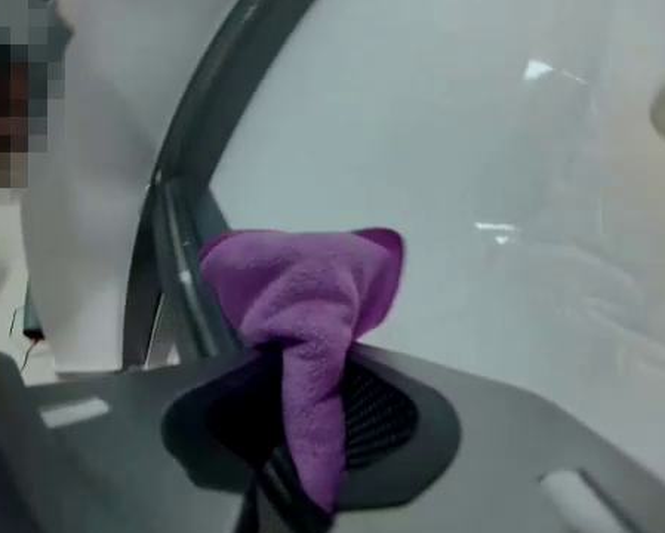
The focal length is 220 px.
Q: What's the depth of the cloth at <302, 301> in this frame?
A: The distance from the camera to the cloth at <302, 301> comes out to 9.1 cm.
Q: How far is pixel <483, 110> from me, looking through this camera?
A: In this image, the depth of pixel <483, 110> is roughly 13.7 cm.
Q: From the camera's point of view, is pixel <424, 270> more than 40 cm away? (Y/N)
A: N.
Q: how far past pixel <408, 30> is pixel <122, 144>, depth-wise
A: From the camera, pixel <122, 144> is more distant than pixel <408, 30> by 10.0 cm.
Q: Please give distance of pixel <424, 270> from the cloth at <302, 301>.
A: Taking depth into account, pixel <424, 270> and the cloth at <302, 301> are 11.9 cm apart.
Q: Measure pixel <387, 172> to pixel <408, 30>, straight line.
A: The estimated distance from pixel <408, 30> to pixel <387, 172> is 18.6 cm.
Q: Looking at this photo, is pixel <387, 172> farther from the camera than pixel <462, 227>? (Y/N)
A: Y.
